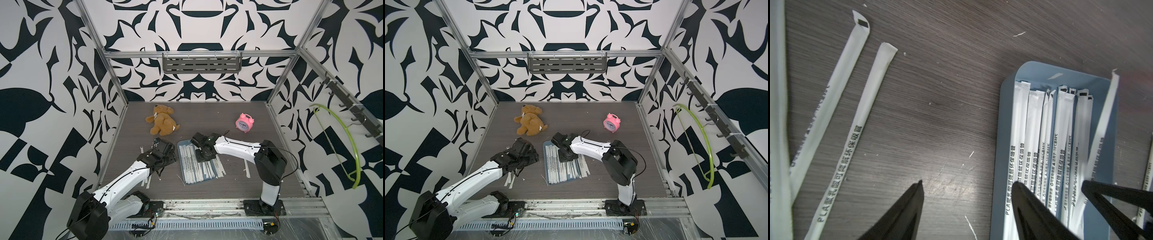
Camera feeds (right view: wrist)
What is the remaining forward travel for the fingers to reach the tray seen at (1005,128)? About 0.08 m, forward only.
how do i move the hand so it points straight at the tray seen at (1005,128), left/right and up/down You'd go 0.05 m right and 0.00 m up.
